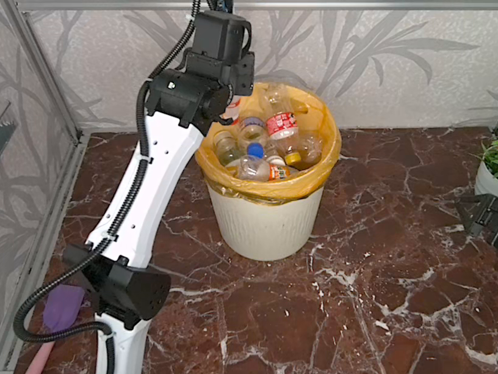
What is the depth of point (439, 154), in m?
1.189
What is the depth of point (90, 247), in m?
0.513
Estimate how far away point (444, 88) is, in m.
1.172
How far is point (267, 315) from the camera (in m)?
0.907
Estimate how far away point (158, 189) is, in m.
0.523
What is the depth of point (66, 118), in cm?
121.0
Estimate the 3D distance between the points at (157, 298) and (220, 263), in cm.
42.2
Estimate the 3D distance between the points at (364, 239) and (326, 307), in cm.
18.6
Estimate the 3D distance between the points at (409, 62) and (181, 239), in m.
0.702
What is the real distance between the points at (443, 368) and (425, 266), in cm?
21.4
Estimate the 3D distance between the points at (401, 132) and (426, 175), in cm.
15.9
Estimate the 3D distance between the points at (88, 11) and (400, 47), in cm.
72.5
